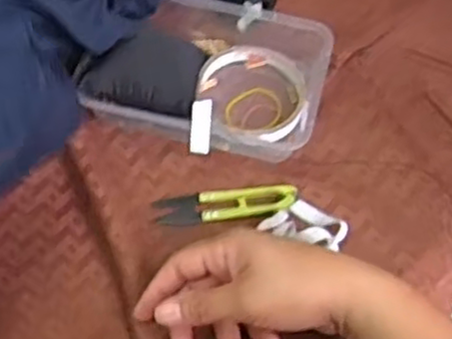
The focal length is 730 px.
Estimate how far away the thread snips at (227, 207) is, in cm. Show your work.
Endpoints: (155, 214), (298, 198)
Real span ≈ 10.0 cm
Span in pixels = √((298 - 155)² + (214 - 198)²) = 144 px
Distance from the camera = focal length × real span / span in pixels = 730 × 10.0 / 144 = 50.7 cm
